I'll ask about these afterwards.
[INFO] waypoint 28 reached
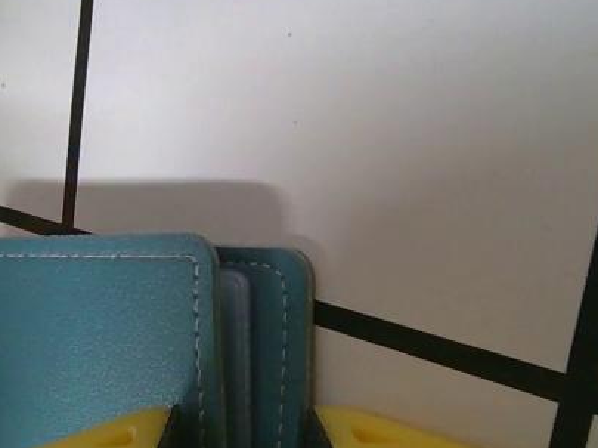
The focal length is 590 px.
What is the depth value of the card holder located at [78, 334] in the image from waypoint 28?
0.101m

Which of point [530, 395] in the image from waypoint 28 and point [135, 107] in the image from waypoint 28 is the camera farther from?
point [135, 107] in the image from waypoint 28

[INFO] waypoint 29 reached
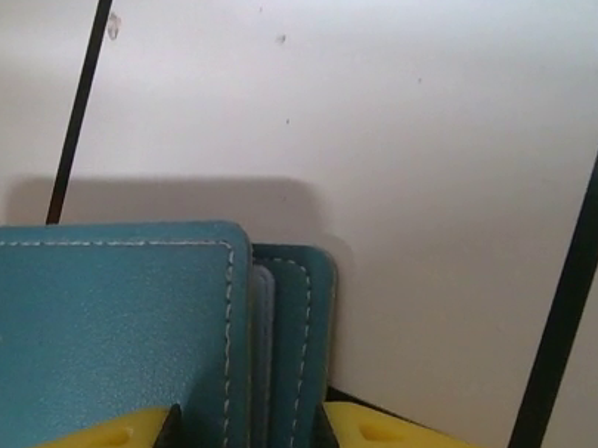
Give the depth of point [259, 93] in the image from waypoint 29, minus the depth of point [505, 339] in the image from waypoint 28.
0.025m

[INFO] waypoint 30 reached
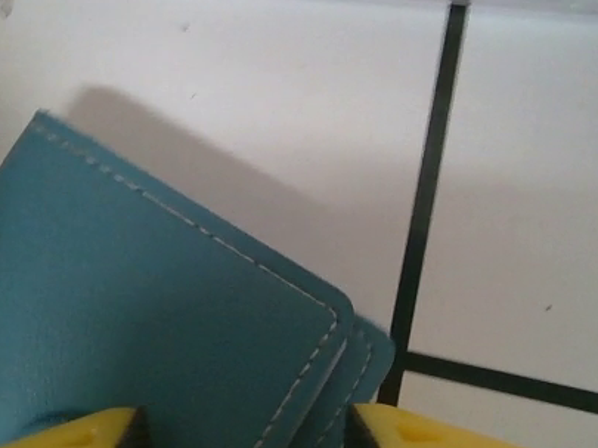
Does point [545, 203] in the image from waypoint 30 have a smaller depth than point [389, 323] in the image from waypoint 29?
nope

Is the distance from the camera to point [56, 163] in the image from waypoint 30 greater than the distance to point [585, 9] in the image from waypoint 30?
nope

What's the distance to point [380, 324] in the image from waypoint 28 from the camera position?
0.090m

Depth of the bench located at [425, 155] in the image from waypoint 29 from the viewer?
0.095m

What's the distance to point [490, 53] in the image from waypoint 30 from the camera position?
0.122m

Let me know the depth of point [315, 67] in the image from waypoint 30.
0.121m

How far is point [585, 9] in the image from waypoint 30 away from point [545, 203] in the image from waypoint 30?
0.040m

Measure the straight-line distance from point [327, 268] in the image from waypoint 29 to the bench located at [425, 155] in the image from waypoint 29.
0.024m

